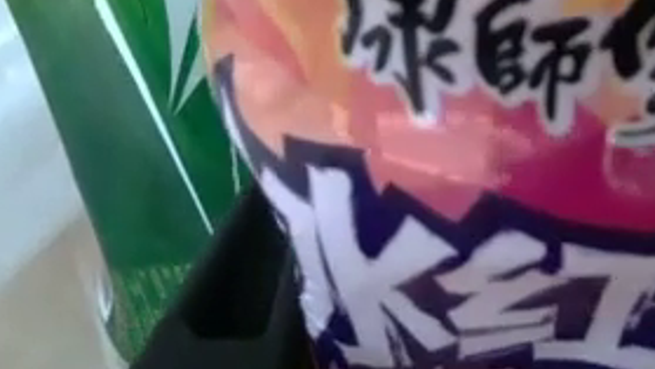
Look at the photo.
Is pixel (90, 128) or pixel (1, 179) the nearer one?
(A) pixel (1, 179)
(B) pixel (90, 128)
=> B
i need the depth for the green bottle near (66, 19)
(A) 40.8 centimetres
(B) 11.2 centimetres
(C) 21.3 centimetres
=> B
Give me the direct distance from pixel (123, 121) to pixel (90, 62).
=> 1.0 centimetres.
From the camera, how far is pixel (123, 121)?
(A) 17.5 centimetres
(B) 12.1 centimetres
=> B
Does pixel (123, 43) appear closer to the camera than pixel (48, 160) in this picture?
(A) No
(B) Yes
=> B
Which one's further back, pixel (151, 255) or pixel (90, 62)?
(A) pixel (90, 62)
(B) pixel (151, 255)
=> B
